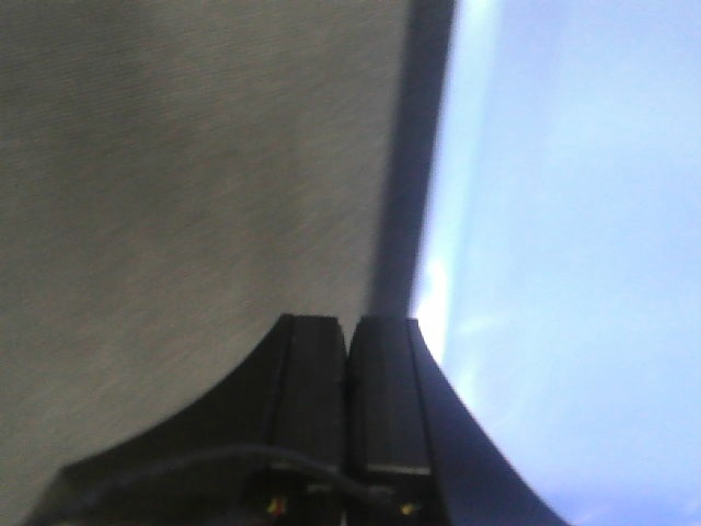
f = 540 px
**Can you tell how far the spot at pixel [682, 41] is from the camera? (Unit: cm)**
22.1

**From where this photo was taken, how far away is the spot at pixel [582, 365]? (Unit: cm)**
23.0

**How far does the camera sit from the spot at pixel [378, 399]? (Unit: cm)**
8.3

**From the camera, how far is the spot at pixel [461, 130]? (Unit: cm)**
22.8

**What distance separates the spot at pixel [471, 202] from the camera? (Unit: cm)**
22.9

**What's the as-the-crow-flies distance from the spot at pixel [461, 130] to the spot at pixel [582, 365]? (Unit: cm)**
11.0

